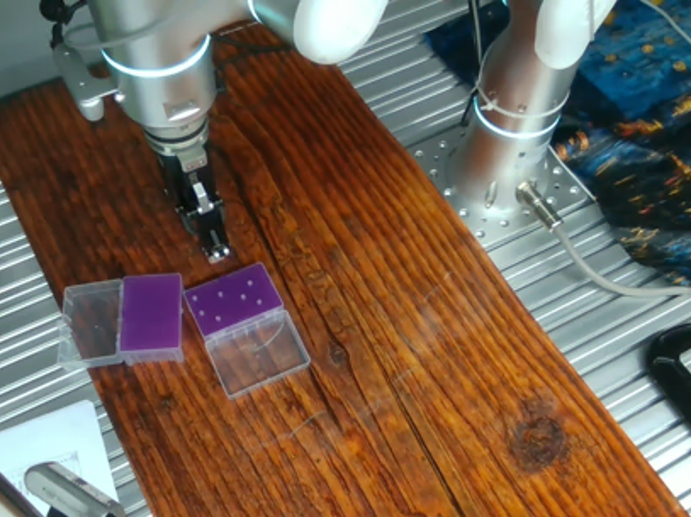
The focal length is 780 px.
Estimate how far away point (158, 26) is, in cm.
66.7
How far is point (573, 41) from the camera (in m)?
0.967
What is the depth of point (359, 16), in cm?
66.6
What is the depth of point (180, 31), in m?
0.683
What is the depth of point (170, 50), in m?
0.693
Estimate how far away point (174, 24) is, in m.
0.673
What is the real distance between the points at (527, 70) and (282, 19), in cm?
45.9
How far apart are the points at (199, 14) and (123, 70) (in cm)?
8.8
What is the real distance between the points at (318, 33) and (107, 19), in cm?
17.9
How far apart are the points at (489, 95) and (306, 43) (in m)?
0.490
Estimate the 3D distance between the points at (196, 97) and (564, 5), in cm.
44.9
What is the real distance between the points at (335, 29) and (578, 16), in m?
0.410
